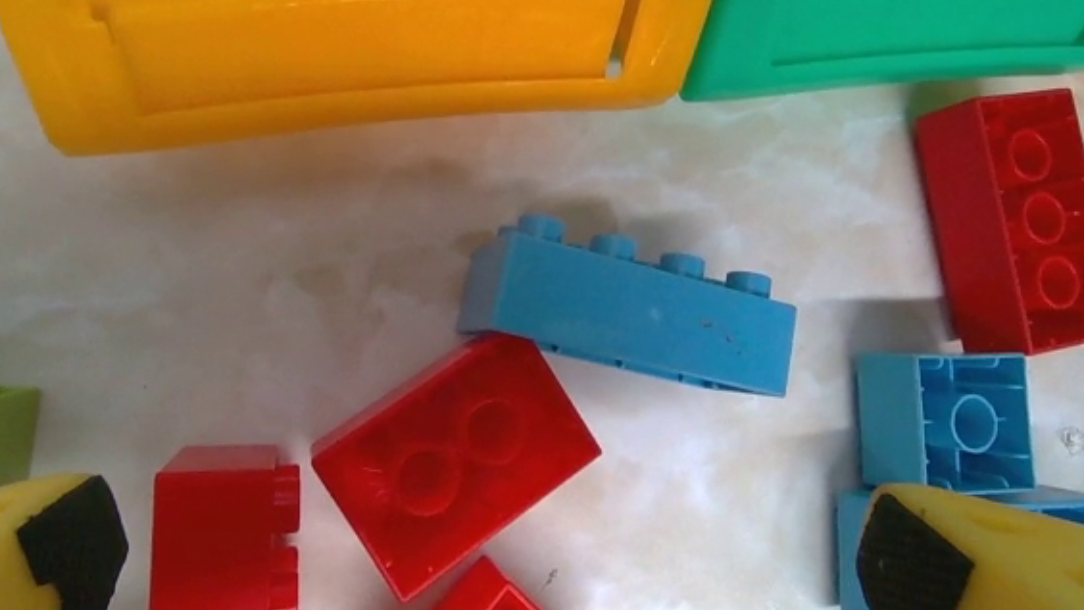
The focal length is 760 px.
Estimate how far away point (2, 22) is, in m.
0.111
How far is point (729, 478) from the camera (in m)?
0.182
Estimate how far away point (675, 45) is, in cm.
14.7
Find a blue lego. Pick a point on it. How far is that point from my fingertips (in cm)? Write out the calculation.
Where the fingertips would meet: at (487, 517), depth ≈ 9.4 cm
Blue lego: at (594, 303), depth ≈ 14.5 cm
Forward = object depth - fingertip depth = 14.5 - 9.4 = 5.1 cm
Right of the fingertips ≈ 2.1 cm
Down from the fingertips ≈ -2.2 cm
Distance = √(forward² + right² + down²) = √(5.1² + 2.1² + (-2.2)²) = 5.9 cm
